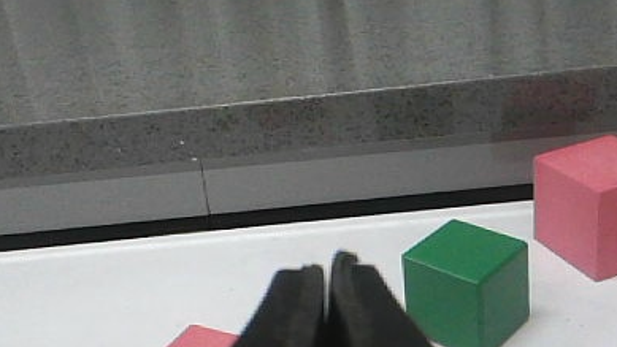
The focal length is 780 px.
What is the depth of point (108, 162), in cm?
54.9
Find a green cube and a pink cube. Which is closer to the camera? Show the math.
Green cube: pixel (467, 271), depth ≈ 39.8 cm
Pink cube: pixel (606, 192), depth ≈ 44.1 cm
Compare the depths: 39.8 < 44.1
Answer: green cube
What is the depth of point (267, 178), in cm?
56.7
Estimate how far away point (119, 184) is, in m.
0.57
